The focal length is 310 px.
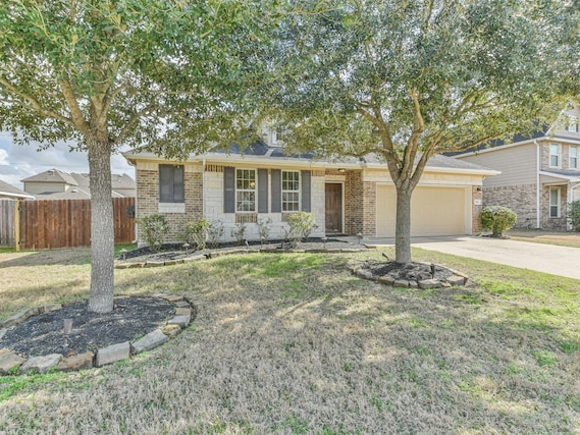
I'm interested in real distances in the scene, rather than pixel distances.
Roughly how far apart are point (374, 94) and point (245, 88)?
225cm

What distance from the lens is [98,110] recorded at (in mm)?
3699

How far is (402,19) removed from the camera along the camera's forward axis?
455cm

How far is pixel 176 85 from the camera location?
13.4 feet

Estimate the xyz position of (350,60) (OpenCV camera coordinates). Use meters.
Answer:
(0.94, -2.45, 4.84)

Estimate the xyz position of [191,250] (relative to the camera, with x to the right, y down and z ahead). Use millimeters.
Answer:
(-2852, 941, 8924)

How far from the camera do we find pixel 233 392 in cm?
244

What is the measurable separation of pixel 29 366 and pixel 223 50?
3445mm

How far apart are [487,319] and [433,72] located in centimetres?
329

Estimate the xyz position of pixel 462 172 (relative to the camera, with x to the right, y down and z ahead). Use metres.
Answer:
(7.17, -1.87, 12.91)

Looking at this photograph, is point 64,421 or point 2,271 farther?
point 2,271

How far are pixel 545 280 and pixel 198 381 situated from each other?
20.9 ft

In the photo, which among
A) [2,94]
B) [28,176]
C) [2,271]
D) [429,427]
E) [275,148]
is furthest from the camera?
[28,176]

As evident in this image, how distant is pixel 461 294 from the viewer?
4974 millimetres

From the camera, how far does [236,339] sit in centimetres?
338

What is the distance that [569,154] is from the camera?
17.2 meters

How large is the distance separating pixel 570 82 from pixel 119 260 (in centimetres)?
955

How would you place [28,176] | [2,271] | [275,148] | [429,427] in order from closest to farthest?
[429,427] → [2,271] → [275,148] → [28,176]

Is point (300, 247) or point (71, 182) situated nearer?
point (300, 247)

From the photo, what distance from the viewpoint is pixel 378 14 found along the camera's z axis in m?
4.54

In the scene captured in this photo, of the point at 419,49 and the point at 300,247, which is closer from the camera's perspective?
the point at 419,49

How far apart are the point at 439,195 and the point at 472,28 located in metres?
10.0

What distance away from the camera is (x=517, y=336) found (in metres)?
3.47
